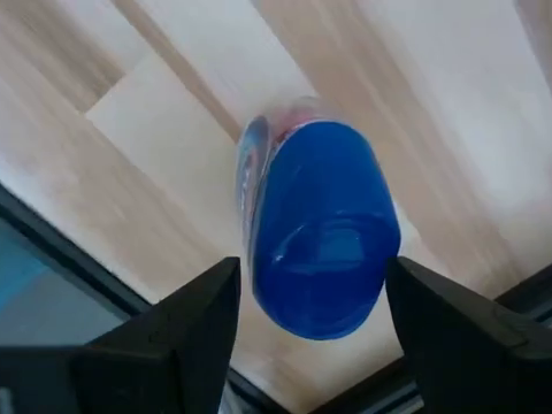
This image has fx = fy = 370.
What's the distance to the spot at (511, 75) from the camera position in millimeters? 168 millimeters
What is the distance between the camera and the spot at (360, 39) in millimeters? 159 millimeters
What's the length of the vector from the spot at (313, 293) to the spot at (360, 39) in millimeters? 114 millimeters
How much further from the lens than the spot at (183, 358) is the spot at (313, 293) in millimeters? 36 millimeters
